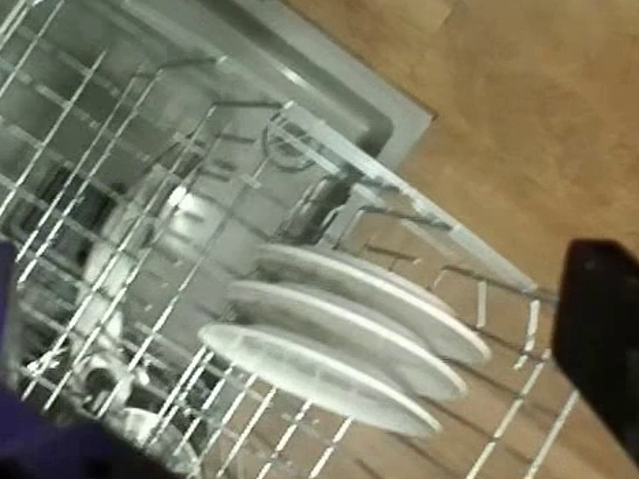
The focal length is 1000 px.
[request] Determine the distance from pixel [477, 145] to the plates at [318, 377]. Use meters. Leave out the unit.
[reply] 0.90
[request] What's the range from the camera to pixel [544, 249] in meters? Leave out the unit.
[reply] 1.69
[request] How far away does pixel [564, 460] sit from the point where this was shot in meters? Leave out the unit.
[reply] 1.75
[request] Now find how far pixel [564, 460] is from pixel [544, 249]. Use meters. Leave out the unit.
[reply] 0.35
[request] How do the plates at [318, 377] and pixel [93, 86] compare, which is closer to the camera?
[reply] plates at [318, 377]
